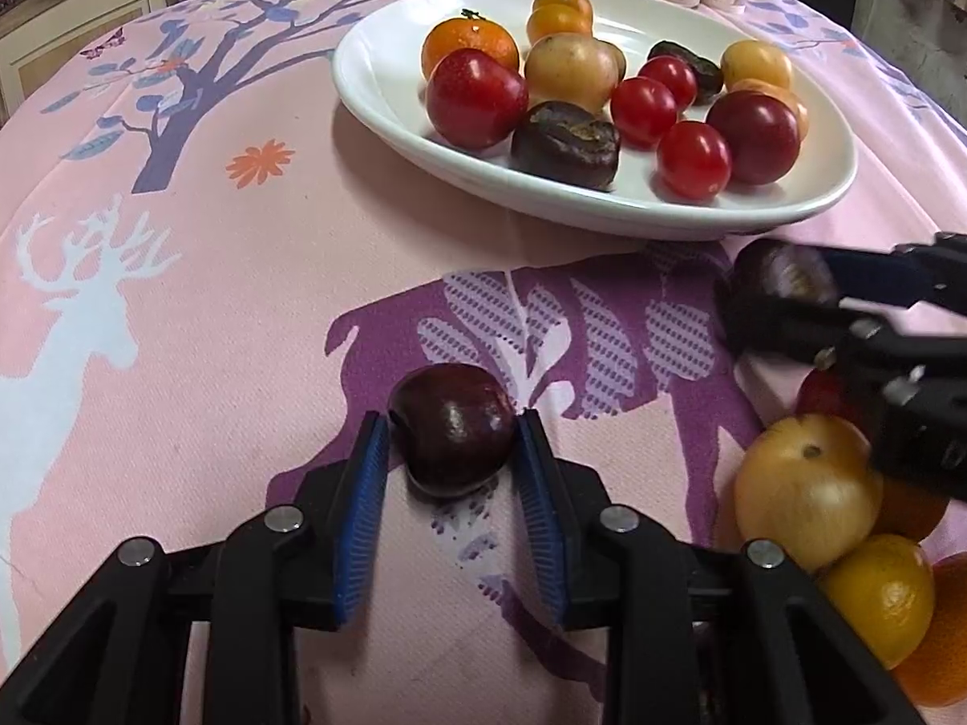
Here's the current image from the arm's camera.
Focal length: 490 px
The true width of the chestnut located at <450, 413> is 1.1 in.
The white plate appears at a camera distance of 8.8 in.
